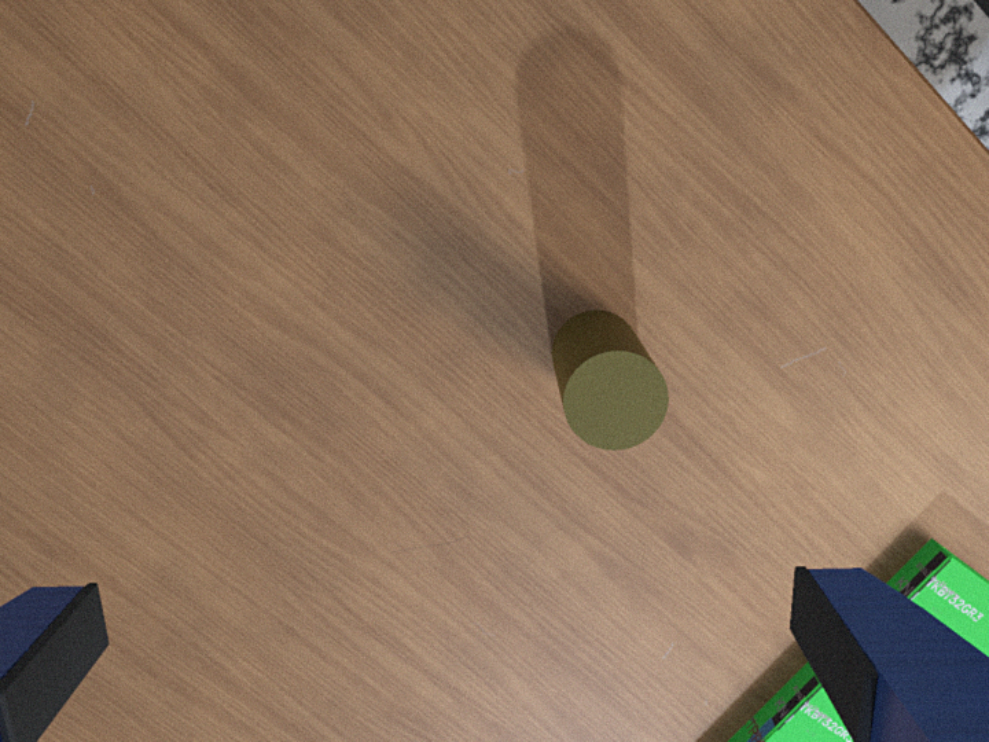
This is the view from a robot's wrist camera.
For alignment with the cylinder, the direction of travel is right.
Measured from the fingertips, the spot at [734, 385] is 25.7 centimetres away.
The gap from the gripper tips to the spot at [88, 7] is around 29.2 centimetres.
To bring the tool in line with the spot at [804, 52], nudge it right.
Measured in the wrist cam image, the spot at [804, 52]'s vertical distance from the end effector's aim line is 9.2 centimetres up.
